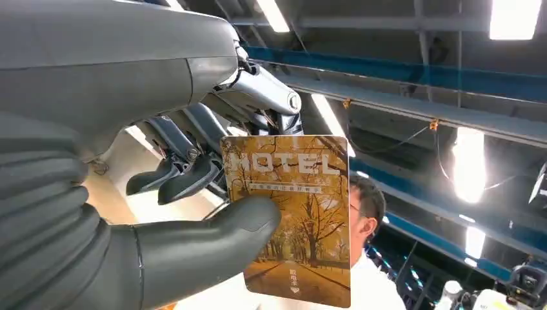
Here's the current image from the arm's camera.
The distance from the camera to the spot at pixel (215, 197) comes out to 57 centimeters.
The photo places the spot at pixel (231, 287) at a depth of 54 centimeters.
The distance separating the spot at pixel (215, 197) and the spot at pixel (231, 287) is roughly 17 centimeters.
